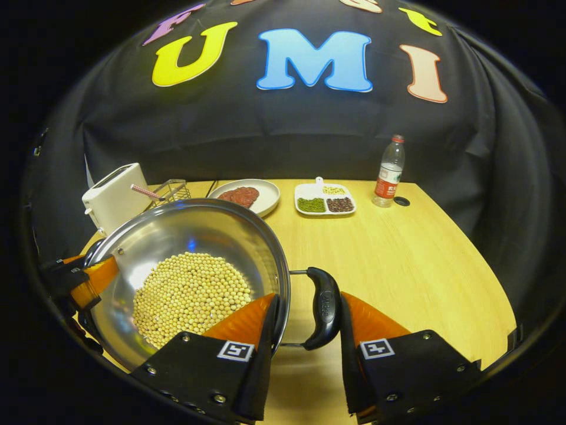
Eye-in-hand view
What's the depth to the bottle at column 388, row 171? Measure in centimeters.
41.3

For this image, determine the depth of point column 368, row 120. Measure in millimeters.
473

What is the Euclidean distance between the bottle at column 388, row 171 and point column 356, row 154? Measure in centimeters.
16.9

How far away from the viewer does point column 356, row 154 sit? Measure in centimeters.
55.1

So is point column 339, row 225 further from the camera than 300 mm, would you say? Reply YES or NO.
YES

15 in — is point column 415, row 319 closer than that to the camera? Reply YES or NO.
YES

